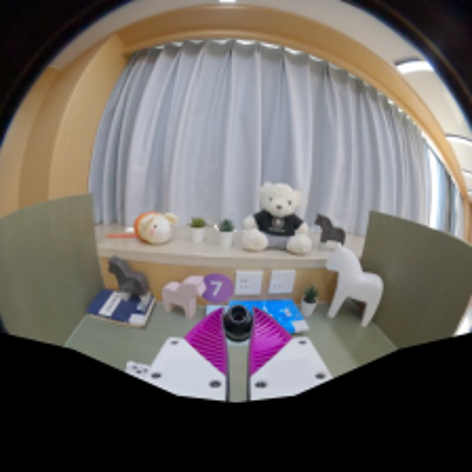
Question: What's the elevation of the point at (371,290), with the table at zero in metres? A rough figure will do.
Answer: It's 0.14m up.

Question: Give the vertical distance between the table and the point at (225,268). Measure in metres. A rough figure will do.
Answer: Its height is 0.15m.

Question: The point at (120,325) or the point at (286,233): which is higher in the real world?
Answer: It's the point at (286,233).

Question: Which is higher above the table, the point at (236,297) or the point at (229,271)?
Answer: It's the point at (229,271).

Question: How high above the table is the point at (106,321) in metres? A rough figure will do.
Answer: Its height is 0.00m.

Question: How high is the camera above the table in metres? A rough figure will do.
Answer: It's 0.40m up.

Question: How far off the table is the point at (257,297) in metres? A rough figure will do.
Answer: It's 0.04m up.

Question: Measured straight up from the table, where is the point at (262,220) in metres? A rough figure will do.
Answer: Its height is 0.29m.

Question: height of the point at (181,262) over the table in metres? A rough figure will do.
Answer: It's 0.16m up.

